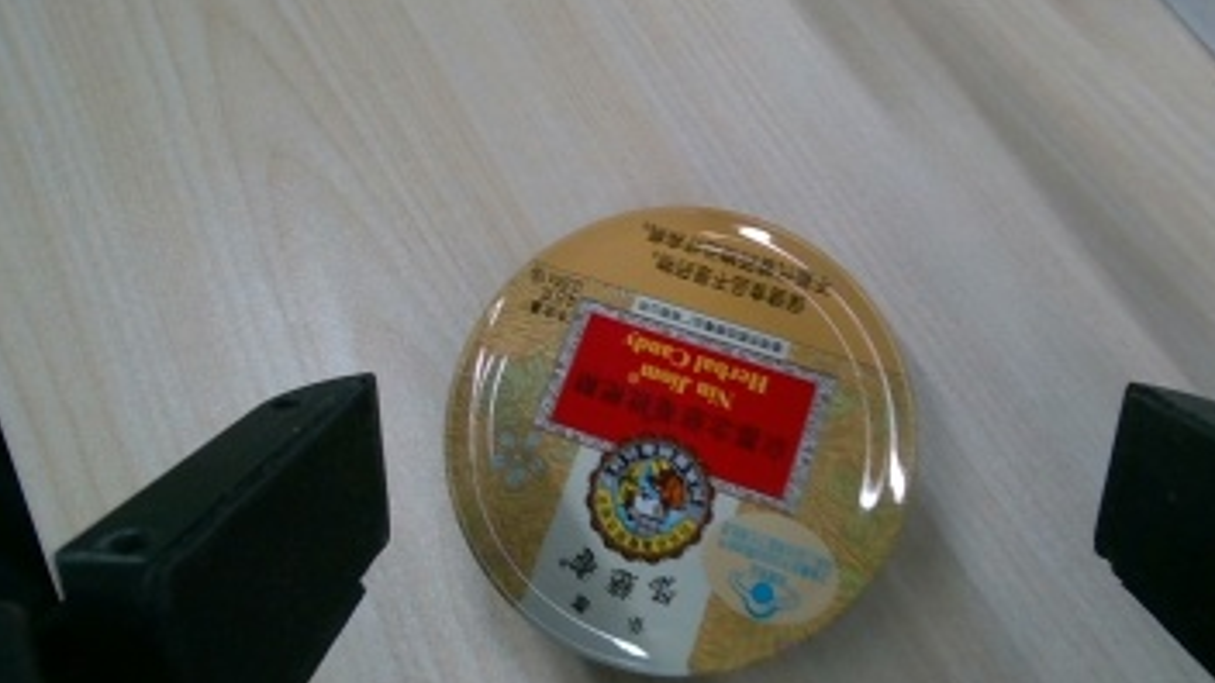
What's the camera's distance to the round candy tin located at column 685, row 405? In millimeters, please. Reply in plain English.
Along the camera's viewing axis, the round candy tin located at column 685, row 405 is 112mm out.
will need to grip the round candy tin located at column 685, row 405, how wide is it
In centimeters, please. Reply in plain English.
The breadth of the round candy tin located at column 685, row 405 is about 6.8cm.
